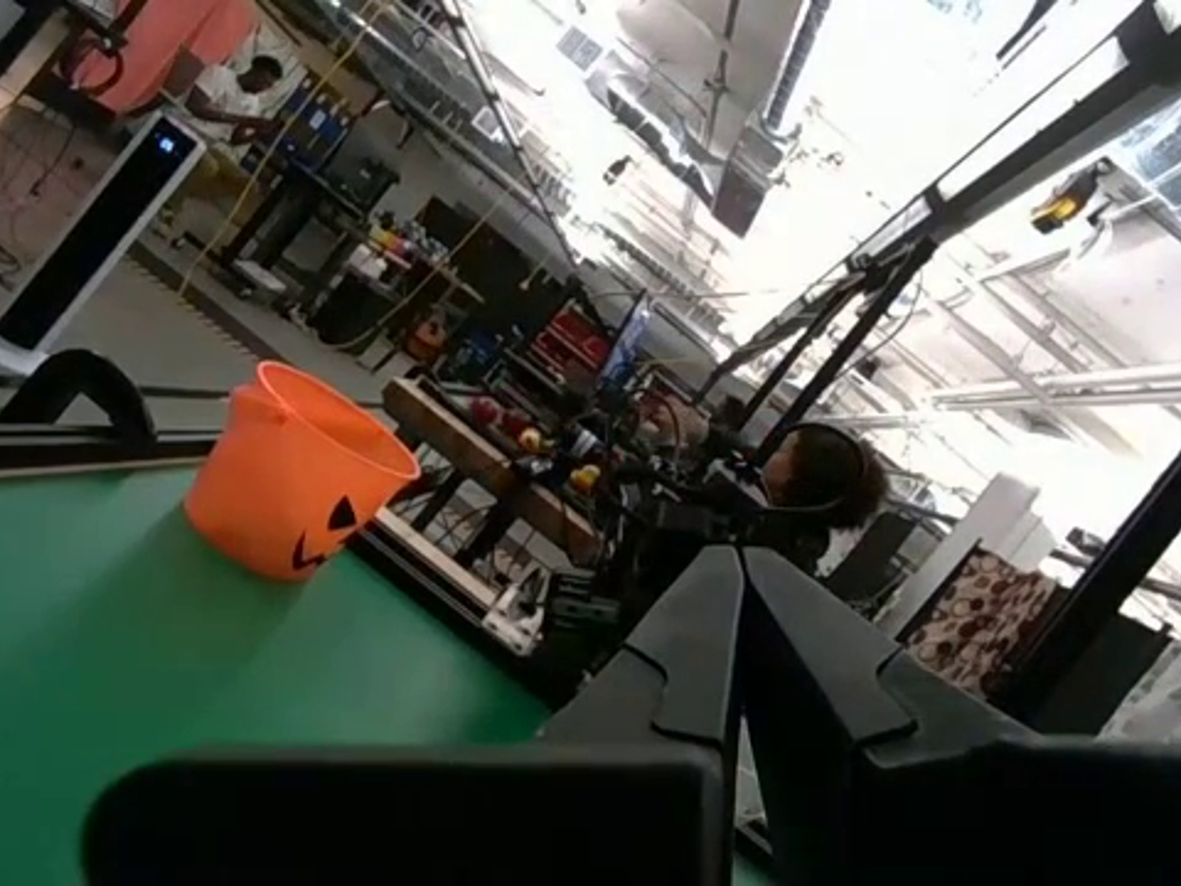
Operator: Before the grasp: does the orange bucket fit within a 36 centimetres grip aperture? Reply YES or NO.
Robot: YES.
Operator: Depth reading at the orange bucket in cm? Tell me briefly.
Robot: Estimated at 55.3 centimetres.
